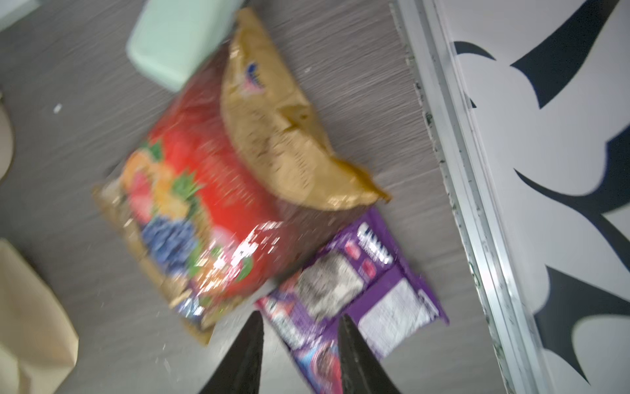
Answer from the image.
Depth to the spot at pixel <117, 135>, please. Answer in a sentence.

I'd say 26.2 cm.

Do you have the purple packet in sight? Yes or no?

yes

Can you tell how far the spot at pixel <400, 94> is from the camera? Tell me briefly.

Around 22.2 cm.

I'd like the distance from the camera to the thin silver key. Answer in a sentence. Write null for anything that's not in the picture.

null

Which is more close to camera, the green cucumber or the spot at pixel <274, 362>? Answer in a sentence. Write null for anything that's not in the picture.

null

